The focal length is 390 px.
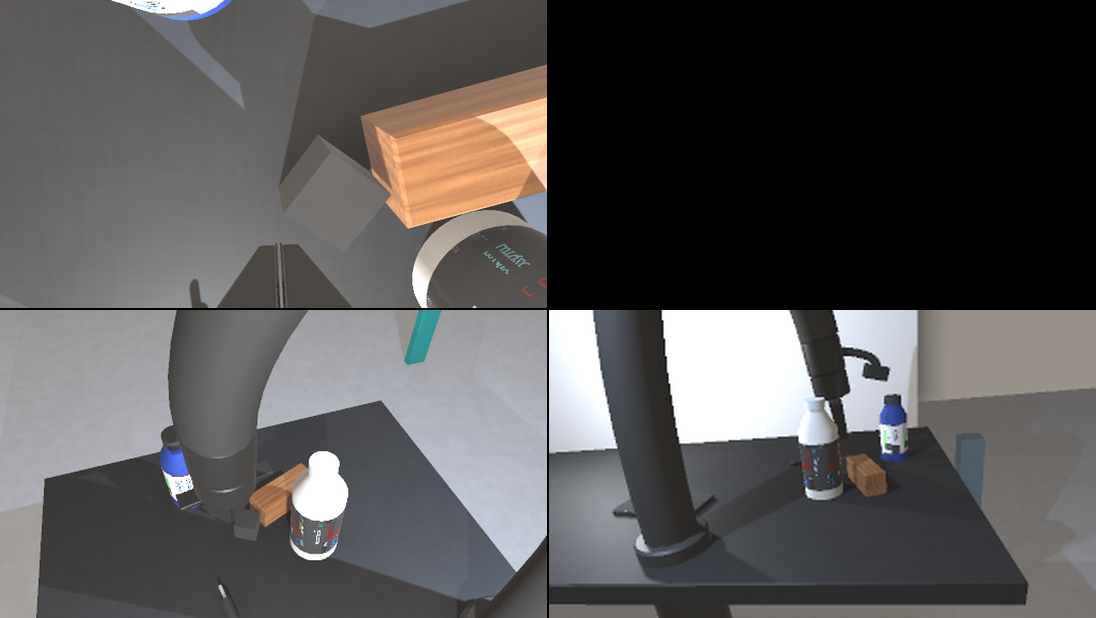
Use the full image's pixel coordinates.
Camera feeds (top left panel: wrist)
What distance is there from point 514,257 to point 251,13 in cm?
12.6

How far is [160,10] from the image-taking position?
101 mm

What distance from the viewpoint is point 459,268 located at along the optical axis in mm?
145

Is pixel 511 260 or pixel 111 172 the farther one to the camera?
pixel 111 172

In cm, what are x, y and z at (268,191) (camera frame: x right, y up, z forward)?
(-0.2, -1.5, 16.1)

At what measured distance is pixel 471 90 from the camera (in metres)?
0.144

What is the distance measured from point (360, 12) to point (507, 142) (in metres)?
0.067

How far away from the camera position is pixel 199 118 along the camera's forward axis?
151 millimetres

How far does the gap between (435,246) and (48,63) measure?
169 millimetres

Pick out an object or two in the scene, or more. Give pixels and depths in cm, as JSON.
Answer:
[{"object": "block", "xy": [331, 193], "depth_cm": 13.3}]

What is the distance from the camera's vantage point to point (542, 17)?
0.483 ft

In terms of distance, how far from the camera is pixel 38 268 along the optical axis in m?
0.165

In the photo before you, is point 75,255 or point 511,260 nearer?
point 511,260

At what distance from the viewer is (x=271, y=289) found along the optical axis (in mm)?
88

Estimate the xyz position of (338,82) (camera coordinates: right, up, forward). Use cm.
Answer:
(2.5, 2.8, 15.0)

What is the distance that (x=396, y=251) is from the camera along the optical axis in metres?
0.171
